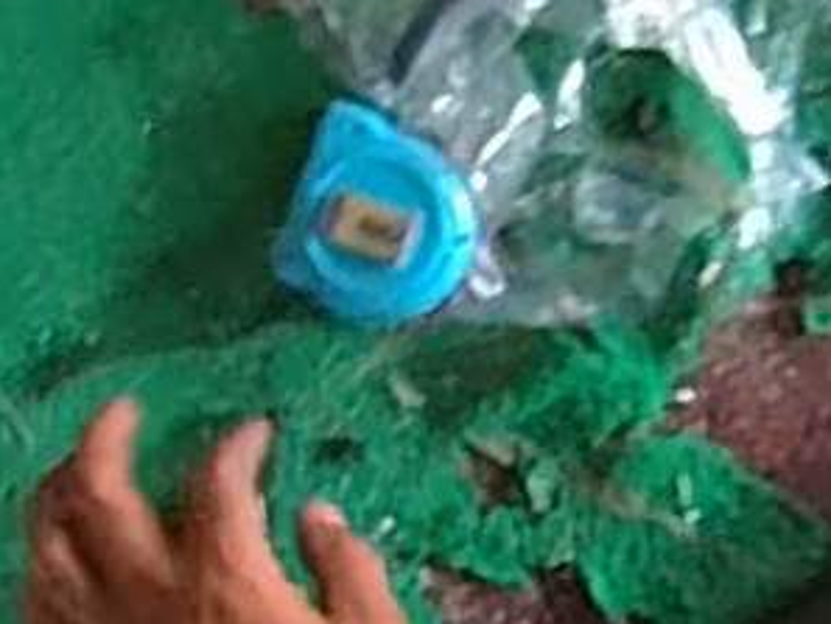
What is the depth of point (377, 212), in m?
0.627
